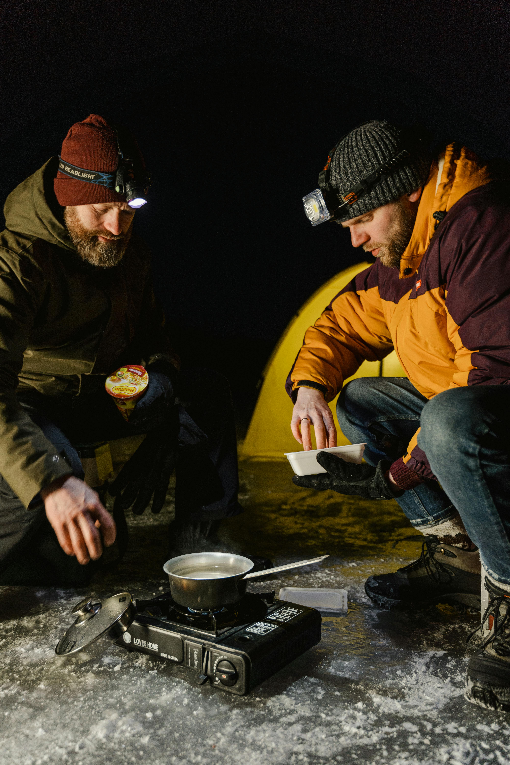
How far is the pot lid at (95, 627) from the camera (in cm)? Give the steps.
Endpoints: (56, 645), (134, 615)
Physical size ~ 19.5 cm
Size in pixels = sqrt((134 - 56)**2 + (645 - 615)**2) = 84 px
Focal length ~ 550 px
Distance from the camera = focal length * physical size / size in pixels = 550 * 19.5 / 84 = 127.7 cm
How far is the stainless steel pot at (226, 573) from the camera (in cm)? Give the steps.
Endpoints: (168, 560), (322, 559)
Physical size ~ 36.0 cm
Size in pixels = sqrt((322 - 168)**2 + (560 - 559)**2) = 154 px
Distance from the camera = focal length * physical size / size in pixels = 550 * 36.0 / 154 = 128.6 cm
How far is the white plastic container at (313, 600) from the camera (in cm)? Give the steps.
Endpoints: (279, 598), (347, 601)
Physical size ~ 20.9 cm
Size in pixels = sqrt((347 - 279)**2 + (601 - 598)**2) = 68 px
Distance from the camera = focal length * physical size / size in pixels = 550 * 20.9 / 68 = 169.0 cm
